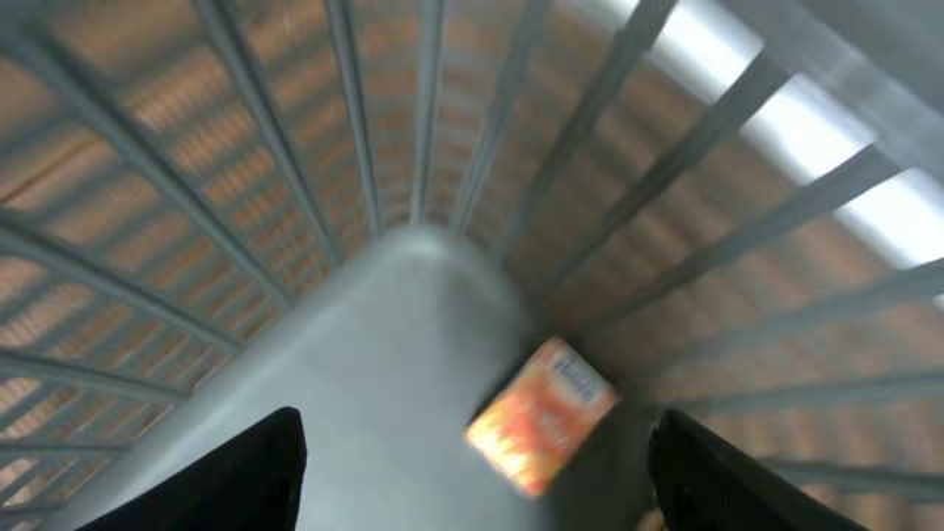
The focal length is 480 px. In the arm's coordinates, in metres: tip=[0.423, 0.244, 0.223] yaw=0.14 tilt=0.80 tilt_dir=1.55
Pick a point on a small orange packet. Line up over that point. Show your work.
Small orange packet: at (528, 432)
Spot straight below the gripper: (416, 433)
Error right in the picture ~ 0.058 m
Error up in the picture ~ 0.001 m
Picture right, in the arm's axes = (cos(yaw), sin(yaw)) = (cos(0.14), sin(0.14)) = (0.990, 0.140)
Picture up, in the arm's axes = (-sin(yaw), cos(yaw)) = (-0.140, 0.990)
Move = error right * picture right + error up * picture up = 0.058 * (0.990, 0.140) + 0.001 * (-0.140, 0.990) = (0.057, 0.009) m
New position = tip + move = (0.423, 0.244) + (0.057, 0.009) = (0.480, 0.253) m
Distance to move = sqrt(0.057**2 + 0.009**2) = 0.058 m
Lined up already (within 0.02 m)? 0.058 >= 0.02, so no
